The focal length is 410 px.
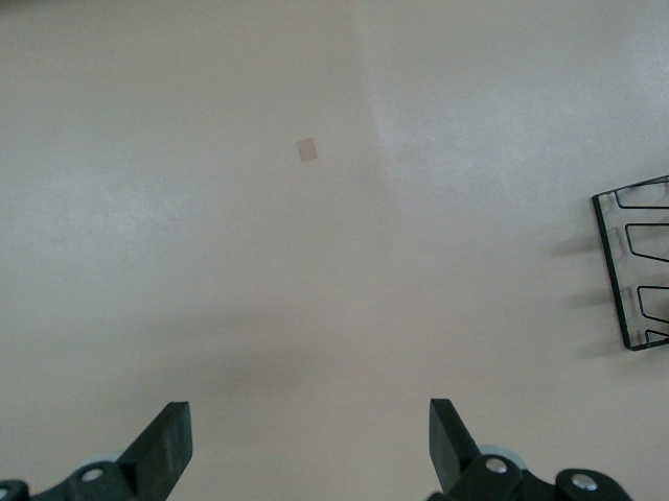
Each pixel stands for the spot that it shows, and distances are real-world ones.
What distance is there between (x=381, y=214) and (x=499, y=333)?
0.778ft

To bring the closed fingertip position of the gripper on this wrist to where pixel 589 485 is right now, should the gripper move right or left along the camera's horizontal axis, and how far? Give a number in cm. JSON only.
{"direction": "right", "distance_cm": 6.8}

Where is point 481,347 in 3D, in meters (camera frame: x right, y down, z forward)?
(0.204, 0.131, 0.573)

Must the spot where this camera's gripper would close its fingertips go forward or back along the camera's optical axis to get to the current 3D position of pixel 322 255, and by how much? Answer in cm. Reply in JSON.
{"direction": "forward", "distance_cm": 40.8}

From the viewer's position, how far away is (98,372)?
0.601m

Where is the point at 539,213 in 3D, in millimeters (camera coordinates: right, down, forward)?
(278, -57, 554)

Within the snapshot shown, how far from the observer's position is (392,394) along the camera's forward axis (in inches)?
22.98

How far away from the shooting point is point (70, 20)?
1.838 ft

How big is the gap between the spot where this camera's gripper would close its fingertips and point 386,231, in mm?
420

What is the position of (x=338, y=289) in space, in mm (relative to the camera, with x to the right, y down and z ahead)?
(1, 49, 575)

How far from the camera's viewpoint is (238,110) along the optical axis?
0.561 meters

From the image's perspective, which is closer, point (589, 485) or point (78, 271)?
point (589, 485)

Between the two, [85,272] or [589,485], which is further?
[85,272]

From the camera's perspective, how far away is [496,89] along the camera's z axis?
0.543 meters

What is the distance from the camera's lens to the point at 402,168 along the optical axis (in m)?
0.558

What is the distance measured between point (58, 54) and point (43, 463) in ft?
1.993

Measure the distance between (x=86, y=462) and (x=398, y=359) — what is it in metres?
0.501

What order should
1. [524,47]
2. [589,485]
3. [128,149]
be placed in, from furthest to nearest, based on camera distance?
1. [128,149]
2. [524,47]
3. [589,485]

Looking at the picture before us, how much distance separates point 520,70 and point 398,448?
0.556 meters

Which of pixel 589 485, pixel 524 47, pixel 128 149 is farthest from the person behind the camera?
pixel 128 149

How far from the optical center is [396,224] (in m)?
0.564

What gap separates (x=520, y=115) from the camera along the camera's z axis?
0.545 metres

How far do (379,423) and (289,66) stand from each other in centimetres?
52.2

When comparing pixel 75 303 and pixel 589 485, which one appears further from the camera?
pixel 75 303

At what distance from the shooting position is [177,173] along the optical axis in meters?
0.572

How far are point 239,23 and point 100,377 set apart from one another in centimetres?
55.0

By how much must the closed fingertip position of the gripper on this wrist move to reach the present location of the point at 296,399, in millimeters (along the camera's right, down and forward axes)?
(-50, 149, 427)
